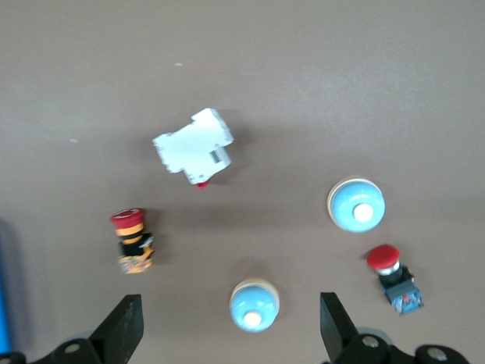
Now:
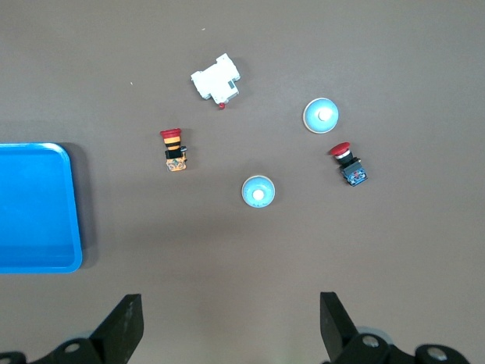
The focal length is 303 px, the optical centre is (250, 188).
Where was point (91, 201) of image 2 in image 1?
[25, 294]
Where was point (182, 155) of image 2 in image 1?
[143, 252]
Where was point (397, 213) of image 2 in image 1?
[466, 350]
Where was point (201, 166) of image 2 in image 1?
[173, 262]
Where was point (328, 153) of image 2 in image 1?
[363, 258]
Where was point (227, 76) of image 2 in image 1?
[209, 144]
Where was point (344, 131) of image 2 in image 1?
[391, 228]
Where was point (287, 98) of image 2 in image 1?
[305, 173]
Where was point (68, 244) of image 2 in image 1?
out of view
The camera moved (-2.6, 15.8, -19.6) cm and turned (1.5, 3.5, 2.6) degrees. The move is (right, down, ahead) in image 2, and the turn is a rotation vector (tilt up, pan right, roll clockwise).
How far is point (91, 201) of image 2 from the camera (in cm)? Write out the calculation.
In image 1: (25, 294)
Lens distortion: small
Without the rotation = (25, 294) rotated by (-1.5, -3.5, -2.6) degrees = (-2, 320)
Disparity in y = 320 − 201 = 119 px
Pixels from centre = 320 − 188 = 132 px
Depth = (focal length × move down − pixels from centre × move ahead) ÷ disparity = (303 × 15.8 − 132 × (-19.6)) ÷ 119 = (4787.4 − (-2587.2)) ÷ 119 = 7374.6 ÷ 119 = 62.0 cm
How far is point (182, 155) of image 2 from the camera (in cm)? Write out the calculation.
In image 1: (143, 252)
Lens distortion: small
Without the rotation = (143, 252) rotated by (-1.5, -3.5, -2.6) degrees = (124, 267)
Disparity in y = 267 − 155 = 112 px
Pixels from centre = 267 − 188 = 79 px
Depth = (focal length × move down − pixels from centre × move ahead) ÷ disparity = (303 × 15.8 − 79 × (-19.6)) ÷ 112 = (4787.4 − (-1548.4)) ÷ 112 = 6335.8 ÷ 112 = 56.6 cm
